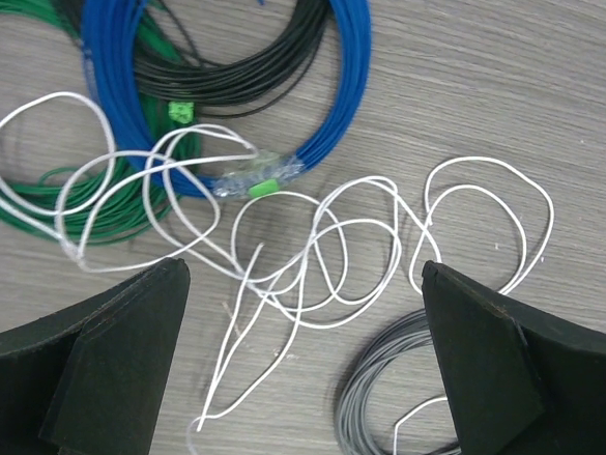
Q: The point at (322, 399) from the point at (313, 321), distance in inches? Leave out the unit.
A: 2.0
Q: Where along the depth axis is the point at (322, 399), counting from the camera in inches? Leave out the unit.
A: 9.9
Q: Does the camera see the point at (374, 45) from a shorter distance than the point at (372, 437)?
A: Yes
